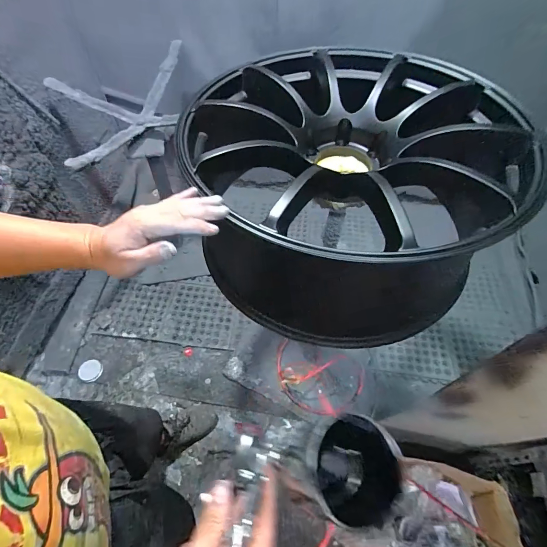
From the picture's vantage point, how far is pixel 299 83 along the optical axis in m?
0.762

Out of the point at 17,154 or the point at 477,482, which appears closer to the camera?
the point at 477,482

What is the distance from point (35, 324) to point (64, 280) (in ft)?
0.741

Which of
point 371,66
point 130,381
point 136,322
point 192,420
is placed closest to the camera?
point 371,66

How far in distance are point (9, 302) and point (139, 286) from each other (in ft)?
1.715

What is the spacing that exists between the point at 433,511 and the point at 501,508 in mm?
171

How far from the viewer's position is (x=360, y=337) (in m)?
0.603

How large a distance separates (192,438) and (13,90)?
1388mm

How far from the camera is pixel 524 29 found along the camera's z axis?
128.0cm

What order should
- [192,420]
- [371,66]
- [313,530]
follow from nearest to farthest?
1. [371,66]
2. [313,530]
3. [192,420]

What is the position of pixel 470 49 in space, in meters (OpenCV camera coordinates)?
(0.828, -0.950, 1.387)

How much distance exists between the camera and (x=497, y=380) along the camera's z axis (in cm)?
60.3

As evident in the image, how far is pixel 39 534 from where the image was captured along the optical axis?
0.245m

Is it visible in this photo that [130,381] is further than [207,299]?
No

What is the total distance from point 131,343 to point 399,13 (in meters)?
1.779

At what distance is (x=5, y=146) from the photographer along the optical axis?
1049 millimetres

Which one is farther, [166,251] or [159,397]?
[159,397]

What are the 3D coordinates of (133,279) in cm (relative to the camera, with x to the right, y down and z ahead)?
(-71.0, 2.7, 162.4)

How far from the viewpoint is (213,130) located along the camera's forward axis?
59.8 cm

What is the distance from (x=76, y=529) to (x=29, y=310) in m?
1.339

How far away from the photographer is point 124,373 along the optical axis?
4.519ft

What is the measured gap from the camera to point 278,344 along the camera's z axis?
4.628 feet

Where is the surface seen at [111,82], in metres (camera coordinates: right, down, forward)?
(-0.775, -0.911, 1.497)
